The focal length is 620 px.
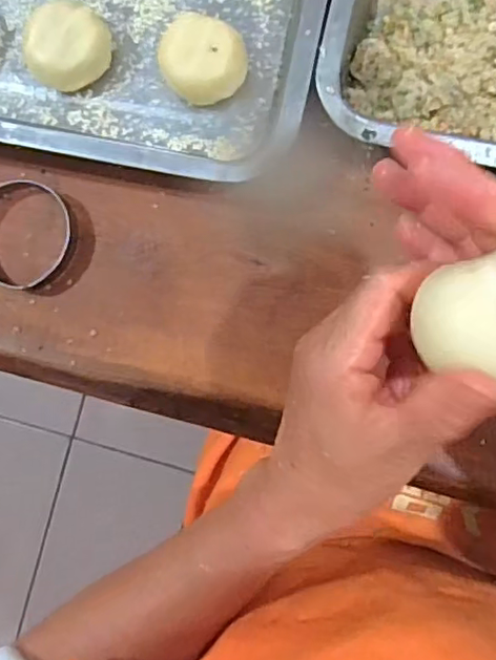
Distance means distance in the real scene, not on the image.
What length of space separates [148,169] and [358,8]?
15.1cm

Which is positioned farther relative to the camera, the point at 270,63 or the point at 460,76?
the point at 270,63

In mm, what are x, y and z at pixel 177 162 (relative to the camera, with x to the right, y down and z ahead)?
(-42, -102, 367)

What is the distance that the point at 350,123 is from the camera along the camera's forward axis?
1.085 ft

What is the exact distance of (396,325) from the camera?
0.220 metres

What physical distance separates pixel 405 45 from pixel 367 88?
0.127 feet

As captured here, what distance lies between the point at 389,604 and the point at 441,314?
0.152 metres

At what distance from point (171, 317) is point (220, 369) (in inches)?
1.71

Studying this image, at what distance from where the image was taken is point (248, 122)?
36.9cm

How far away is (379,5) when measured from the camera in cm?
36.3

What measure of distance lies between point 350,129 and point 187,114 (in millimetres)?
103

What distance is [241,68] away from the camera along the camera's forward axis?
367 millimetres

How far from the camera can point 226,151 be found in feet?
1.209

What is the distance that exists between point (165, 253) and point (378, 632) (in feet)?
0.755

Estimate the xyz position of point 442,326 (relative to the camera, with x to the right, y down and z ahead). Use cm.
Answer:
(6.3, -0.2, 19.7)

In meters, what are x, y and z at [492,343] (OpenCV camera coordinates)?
(0.075, 0.004, 0.188)

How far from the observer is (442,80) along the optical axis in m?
0.333

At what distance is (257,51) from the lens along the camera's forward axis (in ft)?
1.215

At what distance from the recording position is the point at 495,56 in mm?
321
